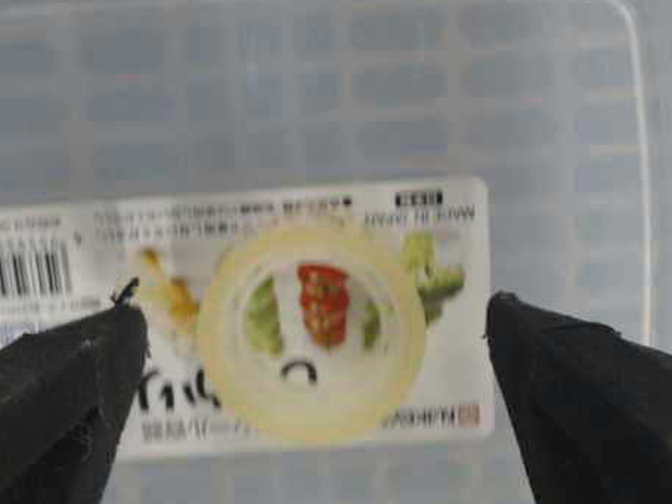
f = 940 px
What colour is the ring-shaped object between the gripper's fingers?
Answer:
The ring is a pale, translucent yellow.
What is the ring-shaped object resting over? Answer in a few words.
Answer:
A printed label on a see-through container
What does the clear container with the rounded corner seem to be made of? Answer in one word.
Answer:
Plastic
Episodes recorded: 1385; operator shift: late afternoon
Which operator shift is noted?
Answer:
Late afternoon
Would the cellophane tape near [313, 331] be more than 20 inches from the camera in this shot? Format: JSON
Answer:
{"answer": false}
